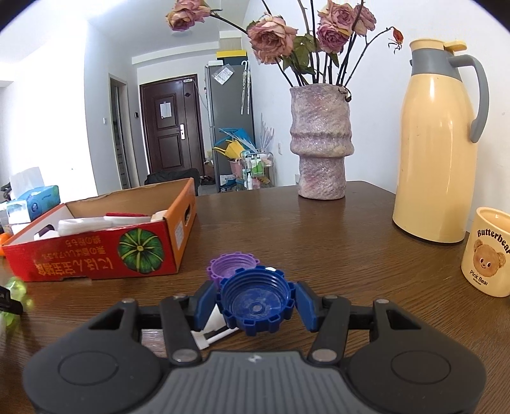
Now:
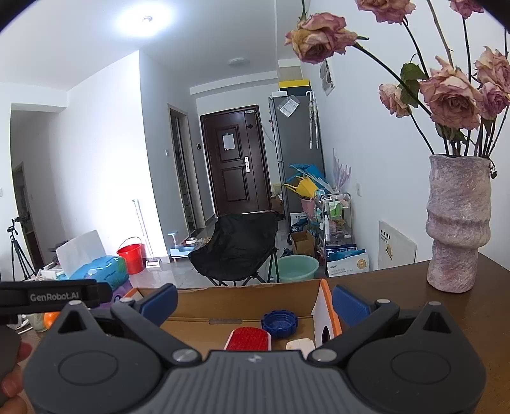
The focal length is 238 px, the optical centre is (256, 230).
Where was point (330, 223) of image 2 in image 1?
[254, 181]
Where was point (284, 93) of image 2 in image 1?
[220, 62]
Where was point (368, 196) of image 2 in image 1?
[287, 153]
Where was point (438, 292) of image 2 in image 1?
[306, 200]
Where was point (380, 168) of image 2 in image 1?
hidden
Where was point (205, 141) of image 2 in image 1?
[143, 110]
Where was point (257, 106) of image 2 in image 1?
[195, 75]
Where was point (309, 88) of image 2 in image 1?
[245, 58]
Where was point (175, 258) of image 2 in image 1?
hidden
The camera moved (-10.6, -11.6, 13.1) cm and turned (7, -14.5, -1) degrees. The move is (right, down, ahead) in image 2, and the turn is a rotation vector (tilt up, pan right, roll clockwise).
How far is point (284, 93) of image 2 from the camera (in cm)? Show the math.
In image 1: (220, 62)
Lens distortion: too large to triangulate
Depth by eye ≈ 252.9 cm
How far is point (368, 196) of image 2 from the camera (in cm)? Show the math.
In image 1: (287, 153)
Lens distortion: too large to triangulate
Depth by eye ≈ 142.8 cm
